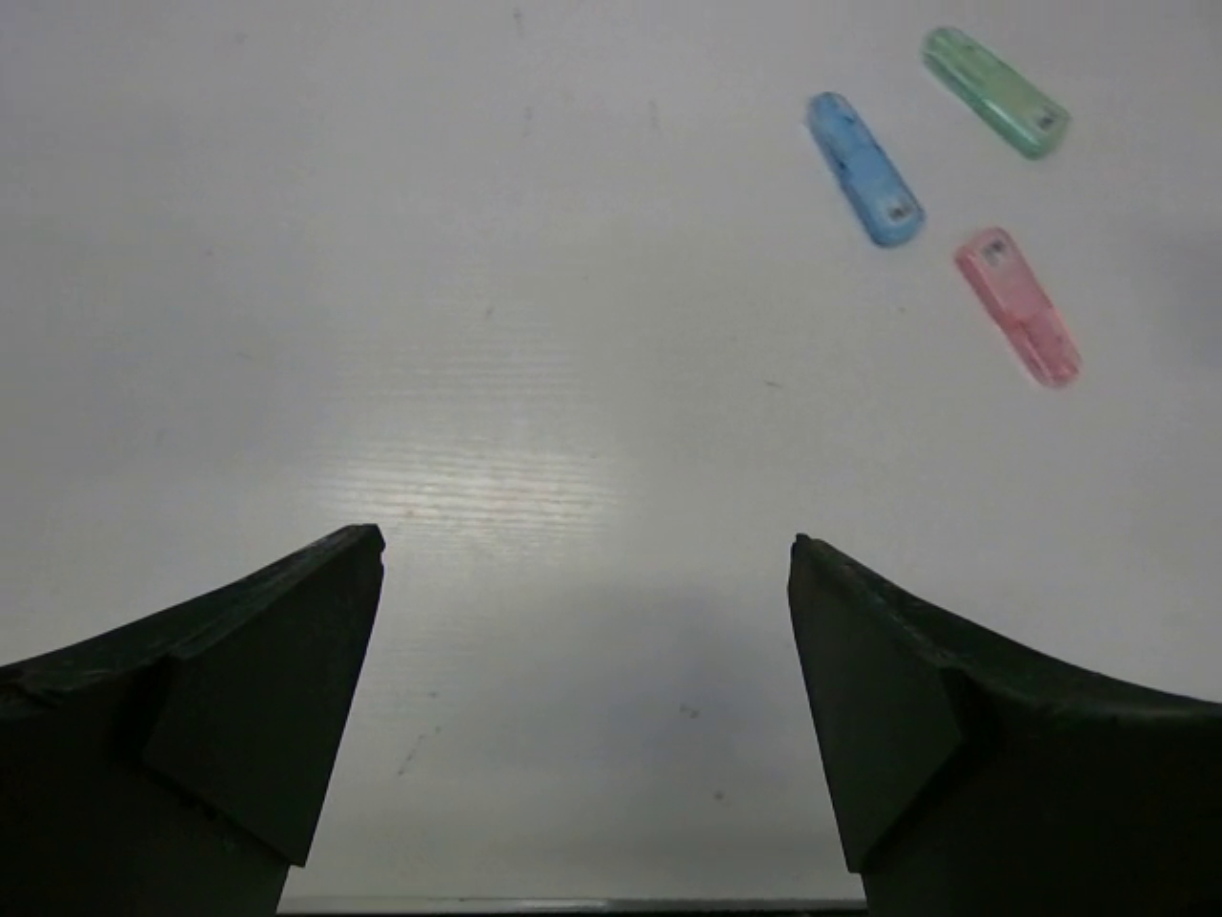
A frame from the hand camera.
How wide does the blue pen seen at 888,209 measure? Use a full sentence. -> The blue pen seen at 888,209 has a width of 2.6 cm.
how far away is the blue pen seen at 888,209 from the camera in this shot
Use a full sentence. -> The blue pen seen at 888,209 sits 36.7 cm from the camera.
